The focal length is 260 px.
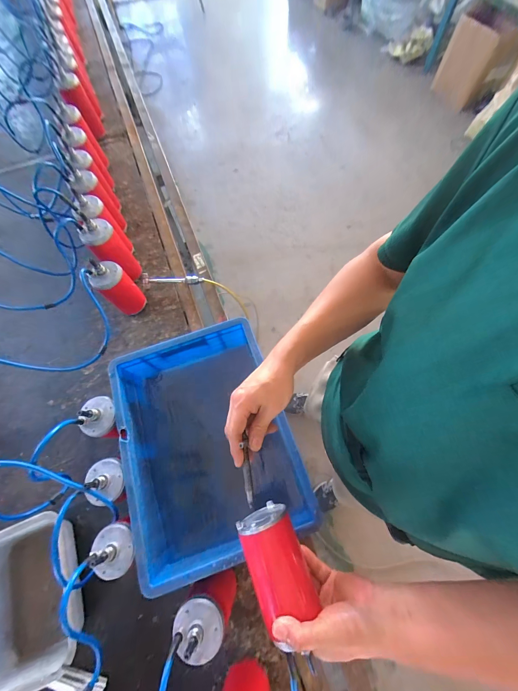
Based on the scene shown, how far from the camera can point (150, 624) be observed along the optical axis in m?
0.470

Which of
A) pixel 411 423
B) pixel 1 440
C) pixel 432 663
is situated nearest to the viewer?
pixel 411 423

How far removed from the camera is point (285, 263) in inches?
69.04

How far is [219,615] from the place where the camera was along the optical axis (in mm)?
383

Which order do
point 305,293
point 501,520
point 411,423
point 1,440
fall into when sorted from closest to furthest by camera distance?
1. point 501,520
2. point 411,423
3. point 1,440
4. point 305,293

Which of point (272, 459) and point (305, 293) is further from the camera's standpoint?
point (305, 293)

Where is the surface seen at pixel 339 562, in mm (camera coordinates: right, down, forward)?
(342, 926, 1112)

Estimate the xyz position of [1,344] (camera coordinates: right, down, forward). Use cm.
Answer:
(-69.8, -0.2, 70.5)

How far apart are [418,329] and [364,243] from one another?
5.774 ft

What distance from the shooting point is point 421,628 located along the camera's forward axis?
0.962ft

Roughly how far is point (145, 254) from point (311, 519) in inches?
30.94

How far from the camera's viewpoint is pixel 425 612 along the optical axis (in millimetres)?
298

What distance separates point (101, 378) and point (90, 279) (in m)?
0.246

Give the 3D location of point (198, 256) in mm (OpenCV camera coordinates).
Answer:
(-181, -269, 783)

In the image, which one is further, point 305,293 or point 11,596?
point 305,293

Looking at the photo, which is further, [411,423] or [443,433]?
[411,423]

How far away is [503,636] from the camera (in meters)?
0.263

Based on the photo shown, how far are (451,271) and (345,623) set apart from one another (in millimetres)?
406

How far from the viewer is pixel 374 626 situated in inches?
11.99

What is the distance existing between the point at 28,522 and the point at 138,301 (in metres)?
0.520

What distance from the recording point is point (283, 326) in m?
1.400

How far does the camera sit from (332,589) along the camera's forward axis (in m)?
0.369

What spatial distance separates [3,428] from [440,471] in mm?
872
